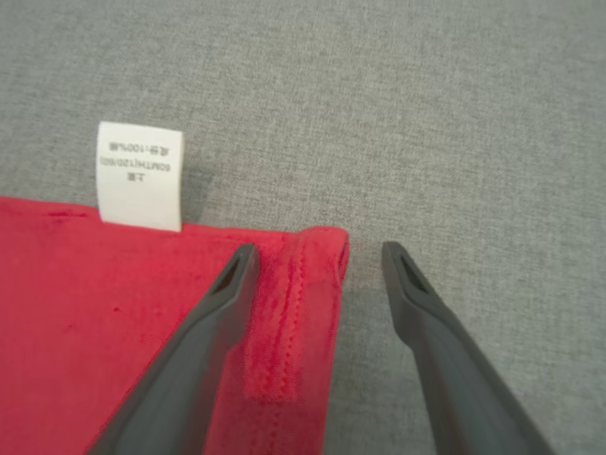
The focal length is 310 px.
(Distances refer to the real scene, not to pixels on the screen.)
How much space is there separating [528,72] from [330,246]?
0.11m

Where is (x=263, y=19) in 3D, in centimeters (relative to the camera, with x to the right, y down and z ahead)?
(-1.7, -9.1, 13.4)

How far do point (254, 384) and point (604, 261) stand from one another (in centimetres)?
12.7

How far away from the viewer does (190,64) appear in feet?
0.41

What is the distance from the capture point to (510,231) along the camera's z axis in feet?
0.35

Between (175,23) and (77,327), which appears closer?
(77,327)

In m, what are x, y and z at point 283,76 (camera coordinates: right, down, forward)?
(-0.008, -0.061, 0.125)

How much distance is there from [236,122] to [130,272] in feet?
0.21

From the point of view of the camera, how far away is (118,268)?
105 mm

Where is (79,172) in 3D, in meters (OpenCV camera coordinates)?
(-0.083, -0.021, 0.114)

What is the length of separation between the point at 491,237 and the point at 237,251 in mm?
87

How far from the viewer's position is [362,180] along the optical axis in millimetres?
112

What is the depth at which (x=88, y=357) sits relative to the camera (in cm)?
9.8

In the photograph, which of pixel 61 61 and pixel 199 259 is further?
pixel 61 61

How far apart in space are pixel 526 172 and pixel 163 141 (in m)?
0.13

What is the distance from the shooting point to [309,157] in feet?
0.38

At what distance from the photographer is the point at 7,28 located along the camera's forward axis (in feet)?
0.44

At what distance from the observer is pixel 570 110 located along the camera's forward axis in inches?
4.75

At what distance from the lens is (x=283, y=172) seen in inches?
4.45

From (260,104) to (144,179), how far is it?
0.05m

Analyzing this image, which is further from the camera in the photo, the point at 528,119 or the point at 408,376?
the point at 528,119
